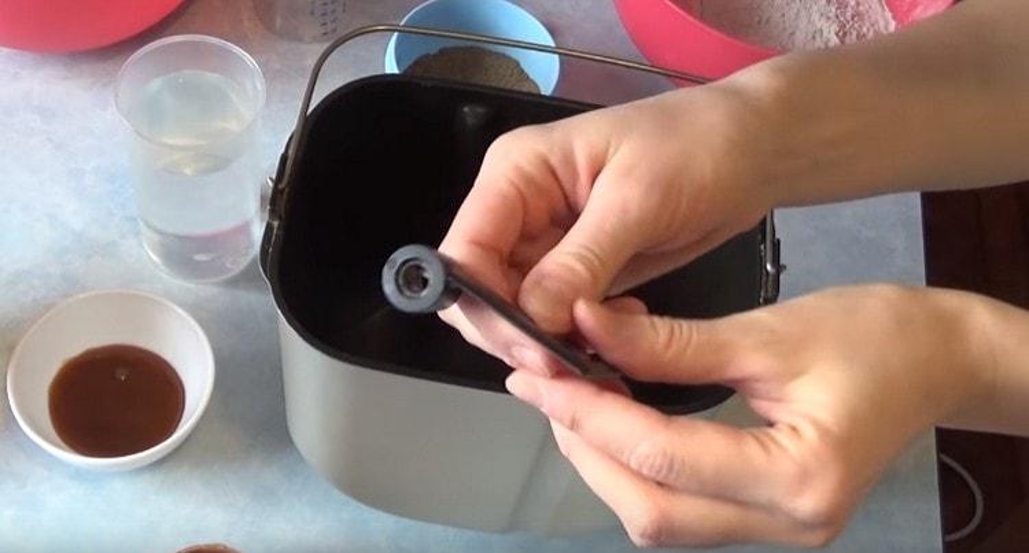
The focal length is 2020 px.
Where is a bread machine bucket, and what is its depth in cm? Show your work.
Location: (421, 367)
Edges: (327, 50), (533, 531)
Apparent span = √((533 - 327)² + (531 - 50)²) = 523 px
Physical span ≈ 20.1 cm
Distance = focal length × physical span / apparent span = 2020 × 20.1 / 523 = 77.6 cm
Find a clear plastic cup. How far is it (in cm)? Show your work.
Location: (195, 153)
Edges: (184, 34), (206, 279)
Apparent span = √((206 - 184)² + (279 - 34)²) = 246 px
Physical span ≈ 10.2 cm
Distance = focal length × physical span / apparent span = 2020 × 10.2 / 246 = 83.8 cm
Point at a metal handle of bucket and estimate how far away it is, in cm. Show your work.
Location: (500, 41)
Edges: (306, 95), (771, 214)
Apparent span = √((771 - 306)² + (214 - 95)²) = 480 px
Physical span ≈ 17.7 cm
Distance = focal length × physical span / apparent span = 2020 × 17.7 / 480 = 74.5 cm
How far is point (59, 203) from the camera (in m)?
0.859
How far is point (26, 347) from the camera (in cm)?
79.4
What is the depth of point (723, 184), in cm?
71.4
